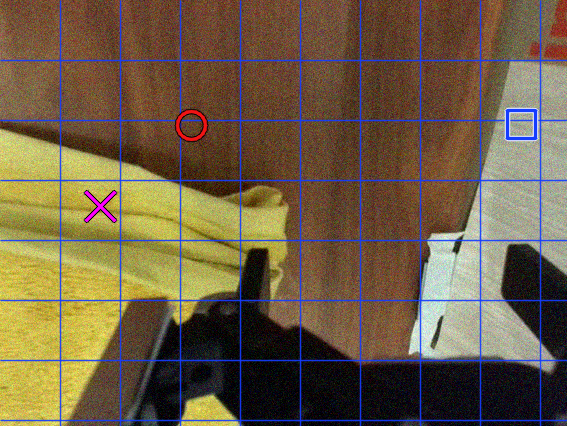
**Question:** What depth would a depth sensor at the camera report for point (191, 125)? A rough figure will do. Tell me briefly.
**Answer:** 200 millimetres from the camera.

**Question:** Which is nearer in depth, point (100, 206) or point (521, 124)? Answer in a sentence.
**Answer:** Point (100, 206) is in front.

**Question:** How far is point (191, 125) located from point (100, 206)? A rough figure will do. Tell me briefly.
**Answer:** Straight line: 52 millimetres.

